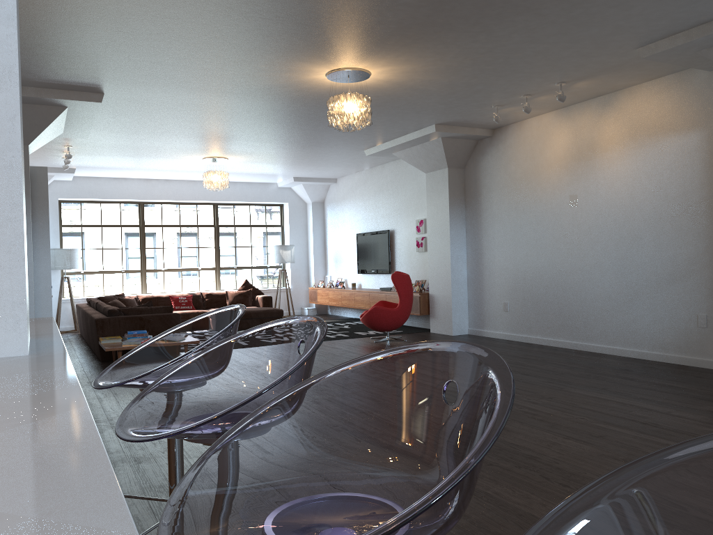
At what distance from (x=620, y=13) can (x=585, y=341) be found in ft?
13.2

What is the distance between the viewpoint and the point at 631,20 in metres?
4.87

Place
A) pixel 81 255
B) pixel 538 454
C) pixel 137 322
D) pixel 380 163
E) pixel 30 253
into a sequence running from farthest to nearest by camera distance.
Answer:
pixel 81 255, pixel 380 163, pixel 137 322, pixel 30 253, pixel 538 454

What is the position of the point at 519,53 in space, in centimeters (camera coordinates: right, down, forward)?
(147, -193, 557)

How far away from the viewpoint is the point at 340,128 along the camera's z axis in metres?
6.02

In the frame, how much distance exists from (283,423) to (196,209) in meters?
12.9

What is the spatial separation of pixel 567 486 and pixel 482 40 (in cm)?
369

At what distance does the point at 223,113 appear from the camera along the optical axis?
741cm

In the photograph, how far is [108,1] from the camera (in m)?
4.23

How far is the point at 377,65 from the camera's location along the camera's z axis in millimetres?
5801

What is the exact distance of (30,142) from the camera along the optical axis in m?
6.74

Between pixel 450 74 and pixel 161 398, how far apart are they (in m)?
5.30

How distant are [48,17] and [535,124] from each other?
5842 mm

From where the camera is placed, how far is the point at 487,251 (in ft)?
29.7

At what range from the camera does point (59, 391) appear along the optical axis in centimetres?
149

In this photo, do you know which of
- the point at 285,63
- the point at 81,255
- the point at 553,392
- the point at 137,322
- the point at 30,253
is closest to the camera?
the point at 553,392

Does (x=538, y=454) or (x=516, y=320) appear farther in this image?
(x=516, y=320)

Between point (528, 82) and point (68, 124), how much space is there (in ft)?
17.4

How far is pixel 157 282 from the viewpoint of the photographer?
13.0 m

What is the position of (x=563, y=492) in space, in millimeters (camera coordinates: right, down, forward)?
(1009, 1094, 3009)

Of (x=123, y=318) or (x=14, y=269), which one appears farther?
(x=123, y=318)

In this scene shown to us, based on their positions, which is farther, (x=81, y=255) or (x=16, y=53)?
(x=81, y=255)

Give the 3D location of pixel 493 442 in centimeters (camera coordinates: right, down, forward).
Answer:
(15, 20, 69)
